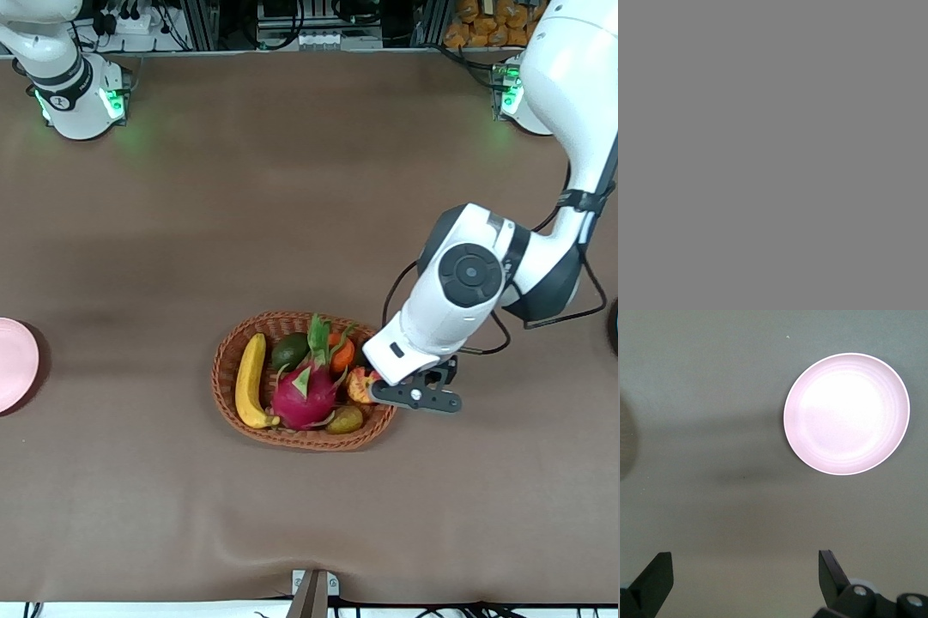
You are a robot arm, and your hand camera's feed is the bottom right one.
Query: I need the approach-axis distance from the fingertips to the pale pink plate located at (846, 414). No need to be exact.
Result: about 27 centimetres
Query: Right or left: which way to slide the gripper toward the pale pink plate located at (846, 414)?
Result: right
